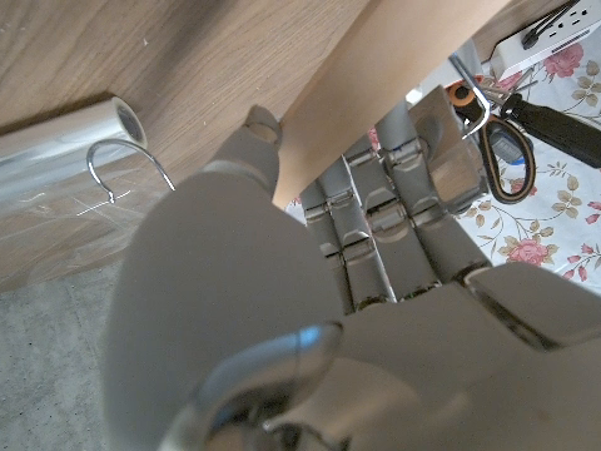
How far does the surface at (x=187, y=160) sit from the surface at (x=54, y=393), in m?
Answer:
approx. 0.891 m
I want to know how far the surface at (x=496, y=130) is from the camera. In m, please.
Answer:
approx. 0.251 m
Could you check which is nearer to the camera, the surface at (x=170, y=75) or the surface at (x=187, y=160)?
Answer:
the surface at (x=170, y=75)
